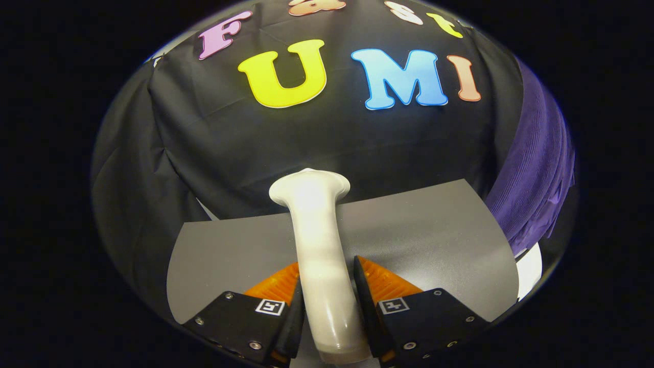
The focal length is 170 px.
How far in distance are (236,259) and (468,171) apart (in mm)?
1121

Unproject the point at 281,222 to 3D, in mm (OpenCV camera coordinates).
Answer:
(-68, 49, 215)

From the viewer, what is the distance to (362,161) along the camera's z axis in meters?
0.714

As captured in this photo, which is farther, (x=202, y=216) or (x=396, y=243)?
(x=202, y=216)

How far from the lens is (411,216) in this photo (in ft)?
0.610

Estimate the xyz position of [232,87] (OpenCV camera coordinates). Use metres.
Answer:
(-0.355, -0.422, 0.405)

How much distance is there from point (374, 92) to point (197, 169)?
2.564 ft

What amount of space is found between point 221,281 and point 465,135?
1.022 meters

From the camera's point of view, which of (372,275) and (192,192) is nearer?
(372,275)

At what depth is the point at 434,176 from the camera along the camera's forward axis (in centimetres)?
76.6

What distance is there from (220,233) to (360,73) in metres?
0.691

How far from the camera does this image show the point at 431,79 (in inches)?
17.01

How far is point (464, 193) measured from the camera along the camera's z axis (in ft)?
0.626

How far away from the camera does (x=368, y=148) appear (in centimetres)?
67.8

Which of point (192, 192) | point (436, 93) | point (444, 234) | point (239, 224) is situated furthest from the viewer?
point (192, 192)

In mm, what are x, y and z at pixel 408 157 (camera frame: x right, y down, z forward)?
(355, -175, 704)

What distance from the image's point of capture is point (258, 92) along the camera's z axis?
459mm

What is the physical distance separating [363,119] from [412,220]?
0.551 m

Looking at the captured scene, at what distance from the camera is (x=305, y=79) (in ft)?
1.553

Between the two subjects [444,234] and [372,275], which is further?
[444,234]

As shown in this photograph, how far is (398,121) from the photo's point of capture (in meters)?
0.596

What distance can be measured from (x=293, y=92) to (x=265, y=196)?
0.518 m

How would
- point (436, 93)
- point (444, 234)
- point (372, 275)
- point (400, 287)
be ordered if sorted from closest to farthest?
point (400, 287), point (372, 275), point (444, 234), point (436, 93)
